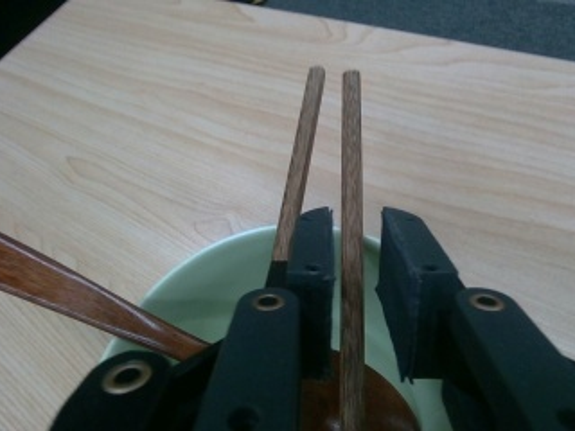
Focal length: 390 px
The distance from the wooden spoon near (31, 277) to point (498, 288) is eighteen centimetres.
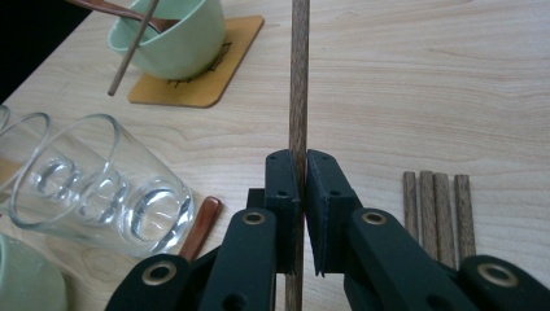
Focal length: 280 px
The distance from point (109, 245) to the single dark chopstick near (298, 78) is seventeen centimetres.
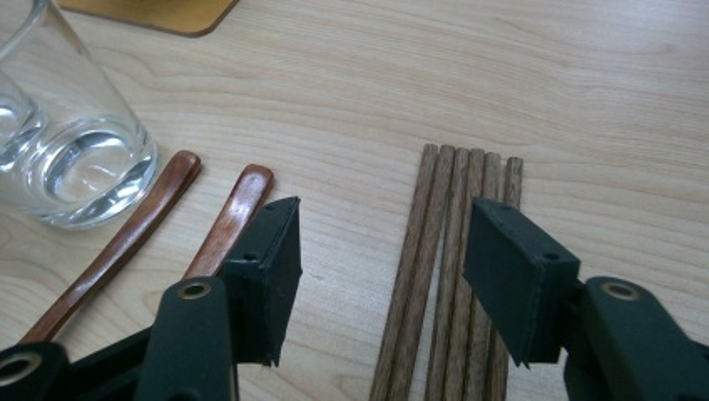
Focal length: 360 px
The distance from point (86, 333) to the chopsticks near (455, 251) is sixteen centimetres.
